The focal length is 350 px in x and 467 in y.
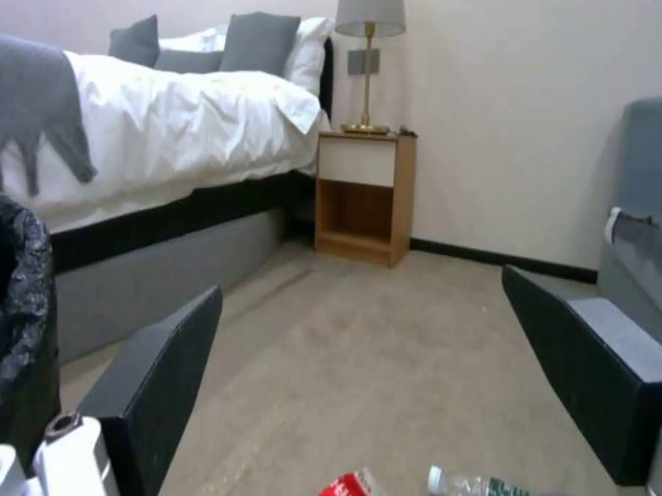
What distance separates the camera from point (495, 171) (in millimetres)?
1620

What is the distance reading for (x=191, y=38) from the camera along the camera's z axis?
2.07 m

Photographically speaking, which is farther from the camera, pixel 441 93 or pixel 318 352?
pixel 441 93

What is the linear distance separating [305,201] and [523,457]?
1.52 metres

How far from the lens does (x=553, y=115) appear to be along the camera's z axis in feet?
4.86

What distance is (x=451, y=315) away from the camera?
1.20 m

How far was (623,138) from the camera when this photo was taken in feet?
4.27

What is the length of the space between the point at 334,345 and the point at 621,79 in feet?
4.55

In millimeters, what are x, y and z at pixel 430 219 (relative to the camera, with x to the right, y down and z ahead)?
(510, -109, 1788)

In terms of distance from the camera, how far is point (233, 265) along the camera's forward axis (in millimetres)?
1296

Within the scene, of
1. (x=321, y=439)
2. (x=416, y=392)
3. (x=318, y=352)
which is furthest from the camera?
(x=318, y=352)

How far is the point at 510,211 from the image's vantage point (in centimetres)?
161.5

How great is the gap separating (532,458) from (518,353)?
1.219 ft

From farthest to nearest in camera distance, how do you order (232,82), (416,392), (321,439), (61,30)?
(61,30)
(232,82)
(416,392)
(321,439)

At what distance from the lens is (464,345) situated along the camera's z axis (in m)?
1.03

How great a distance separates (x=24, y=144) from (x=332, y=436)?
0.72m

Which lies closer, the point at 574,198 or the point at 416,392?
the point at 416,392

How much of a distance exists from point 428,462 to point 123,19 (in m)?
2.99

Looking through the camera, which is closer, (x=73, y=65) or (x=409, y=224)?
(x=73, y=65)

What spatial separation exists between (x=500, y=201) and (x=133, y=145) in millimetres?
1489

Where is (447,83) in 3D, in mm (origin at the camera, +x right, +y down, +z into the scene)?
(554, -586, 1661)

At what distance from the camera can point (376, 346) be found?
100.2cm

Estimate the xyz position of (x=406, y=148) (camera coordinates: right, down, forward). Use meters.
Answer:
(0.344, -0.338, 1.595)
